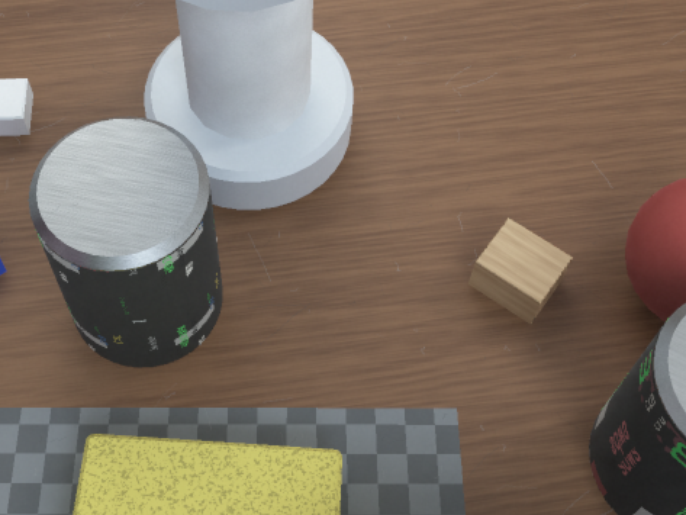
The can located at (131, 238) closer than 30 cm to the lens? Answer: No
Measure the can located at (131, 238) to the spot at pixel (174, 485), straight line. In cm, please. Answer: 11.1 cm
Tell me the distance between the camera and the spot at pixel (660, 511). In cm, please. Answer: 45.3 cm
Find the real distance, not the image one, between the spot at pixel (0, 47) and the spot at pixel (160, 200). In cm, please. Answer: 23.0 cm
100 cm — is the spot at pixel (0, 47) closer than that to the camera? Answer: Yes
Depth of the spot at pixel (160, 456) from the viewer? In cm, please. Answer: 46.2 cm
